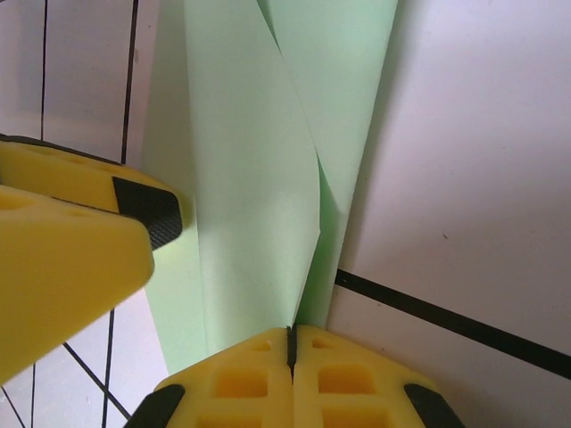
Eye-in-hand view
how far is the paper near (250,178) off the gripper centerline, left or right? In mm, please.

left 12 mm

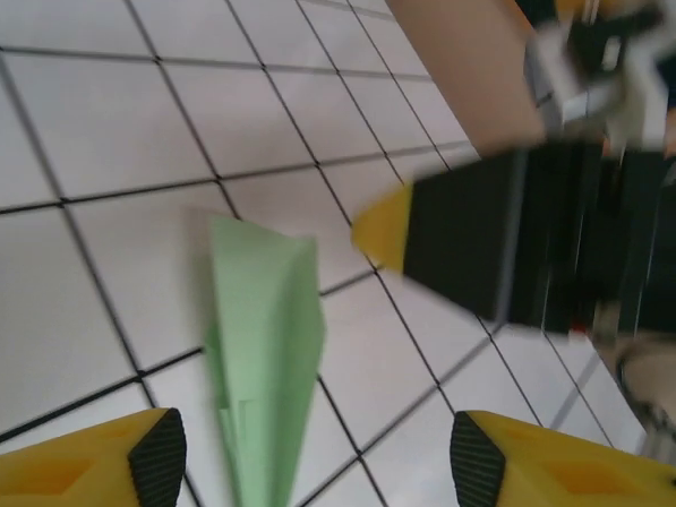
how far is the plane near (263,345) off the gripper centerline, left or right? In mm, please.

left 31 mm

